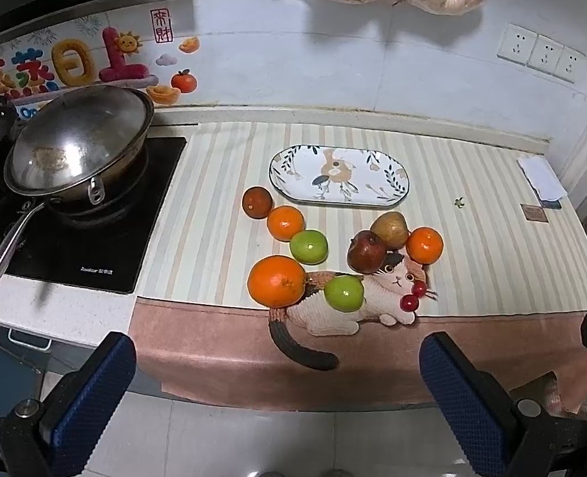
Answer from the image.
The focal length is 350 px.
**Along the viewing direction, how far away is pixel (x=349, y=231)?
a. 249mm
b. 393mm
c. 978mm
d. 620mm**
d. 620mm

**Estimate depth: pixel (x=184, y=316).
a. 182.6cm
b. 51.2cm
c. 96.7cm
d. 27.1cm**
b. 51.2cm

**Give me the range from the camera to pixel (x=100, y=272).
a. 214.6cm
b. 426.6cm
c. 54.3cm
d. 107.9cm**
c. 54.3cm

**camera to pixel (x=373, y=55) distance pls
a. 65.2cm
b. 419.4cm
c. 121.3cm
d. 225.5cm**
a. 65.2cm

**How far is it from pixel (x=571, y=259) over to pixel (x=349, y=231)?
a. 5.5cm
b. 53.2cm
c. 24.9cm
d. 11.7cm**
b. 53.2cm

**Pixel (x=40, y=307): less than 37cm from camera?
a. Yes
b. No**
b. No

